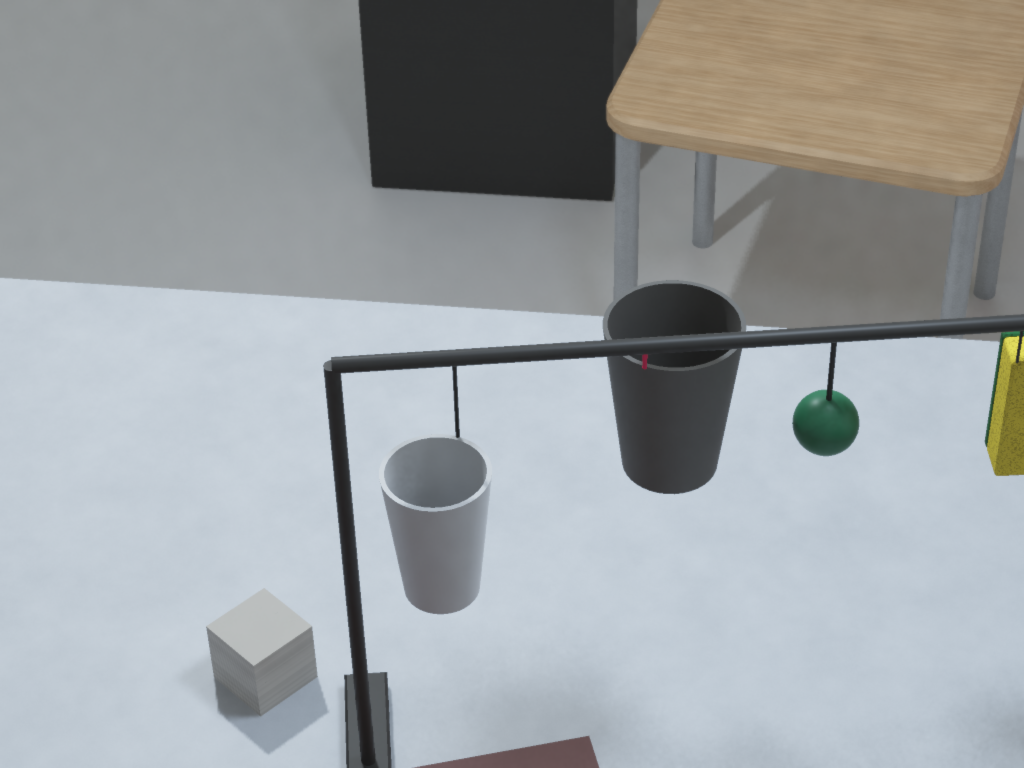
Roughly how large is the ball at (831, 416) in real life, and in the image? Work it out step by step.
Physical size ≈ 4.0 cm
Endpoints: (802, 446), (849, 399)
Size in pixels = √((849 − 802)² + (446 − 399)²) = 66 px
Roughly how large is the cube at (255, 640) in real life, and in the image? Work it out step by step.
Physical size ≈ 7.2 cm
Endpoints: (233, 608), (292, 694)
Size in pixels = √((292 − 233)² + (694 − 608)²) = 104 px
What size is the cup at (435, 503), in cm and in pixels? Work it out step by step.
Physical size ≈ 10.9 cm
Endpoints: (435, 434), (435, 613)
Size in pixels = 613 − 434 = 179 px
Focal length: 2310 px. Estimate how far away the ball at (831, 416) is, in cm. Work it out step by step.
Distance = focal length × physical size / size in pixels = 2310 × 4.0 / 66 = 140.0 cm
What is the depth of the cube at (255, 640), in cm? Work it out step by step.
Distance = focal length × physical size / size in pixels = 2310 × 7.2 / 104 = 159.9 cm
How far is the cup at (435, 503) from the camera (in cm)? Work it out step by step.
Distance = focal length × physical size / size in pixels = 2310 × 10.9 / 179 = 140.7 cm
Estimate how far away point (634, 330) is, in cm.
140.7
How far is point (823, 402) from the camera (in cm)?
136.4
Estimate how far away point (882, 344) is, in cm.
188.7
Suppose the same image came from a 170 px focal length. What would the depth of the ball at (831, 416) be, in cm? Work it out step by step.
Distance = focal length × physical size / size in pixels = 170 × 4.0 / 66 = 10.3 cm
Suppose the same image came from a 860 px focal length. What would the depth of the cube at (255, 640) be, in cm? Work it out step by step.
Distance = focal length × physical size / size in pixels = 860 × 7.2 / 104 = 59.5 cm
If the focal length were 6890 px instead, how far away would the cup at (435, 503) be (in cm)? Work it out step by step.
Distance = focal length × physical size / size in pixels = 6890 × 10.9 / 179 = 419.6 cm
